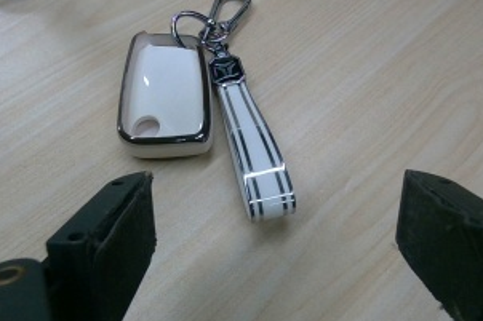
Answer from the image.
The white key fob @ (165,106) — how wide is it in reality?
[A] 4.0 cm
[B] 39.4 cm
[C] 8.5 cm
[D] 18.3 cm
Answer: [A]
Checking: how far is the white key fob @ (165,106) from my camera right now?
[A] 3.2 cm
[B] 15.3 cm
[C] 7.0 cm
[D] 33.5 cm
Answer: [B]
